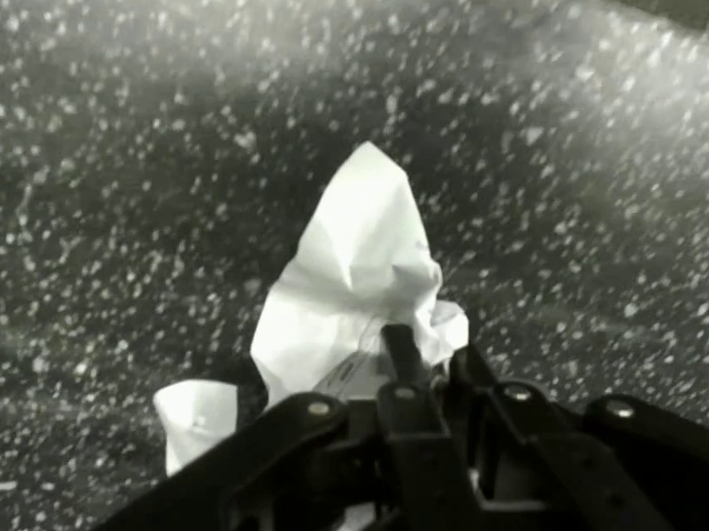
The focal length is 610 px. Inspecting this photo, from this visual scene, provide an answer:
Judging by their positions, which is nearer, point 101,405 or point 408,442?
point 408,442

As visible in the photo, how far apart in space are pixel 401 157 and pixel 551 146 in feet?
0.13

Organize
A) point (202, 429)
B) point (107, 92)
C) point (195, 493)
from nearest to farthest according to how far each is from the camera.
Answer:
point (195, 493) → point (107, 92) → point (202, 429)

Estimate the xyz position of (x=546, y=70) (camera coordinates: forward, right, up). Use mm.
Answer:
(154, 46, 48)

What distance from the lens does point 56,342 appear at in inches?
6.54

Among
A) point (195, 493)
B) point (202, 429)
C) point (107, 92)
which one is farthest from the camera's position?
point (202, 429)

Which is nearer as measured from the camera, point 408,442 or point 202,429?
point 408,442

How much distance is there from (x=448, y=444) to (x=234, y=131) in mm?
93

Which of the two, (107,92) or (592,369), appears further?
(592,369)

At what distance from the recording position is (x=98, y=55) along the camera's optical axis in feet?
0.48

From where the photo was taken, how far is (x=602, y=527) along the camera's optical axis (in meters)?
0.08

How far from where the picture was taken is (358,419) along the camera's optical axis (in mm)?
126

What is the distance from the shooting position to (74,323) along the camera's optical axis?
165 millimetres

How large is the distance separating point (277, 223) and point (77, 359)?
7.0 centimetres

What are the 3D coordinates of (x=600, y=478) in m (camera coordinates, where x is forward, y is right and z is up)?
(0.095, 0.037, -0.033)

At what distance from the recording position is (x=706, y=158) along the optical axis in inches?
6.44

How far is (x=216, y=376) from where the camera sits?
0.17 metres

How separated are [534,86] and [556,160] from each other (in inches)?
0.78

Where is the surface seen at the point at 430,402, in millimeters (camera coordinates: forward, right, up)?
(125, 15, -28)

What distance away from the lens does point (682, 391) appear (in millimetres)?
184

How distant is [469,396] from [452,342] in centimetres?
2.3

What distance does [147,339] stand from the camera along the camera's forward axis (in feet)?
0.55

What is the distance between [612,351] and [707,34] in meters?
0.09
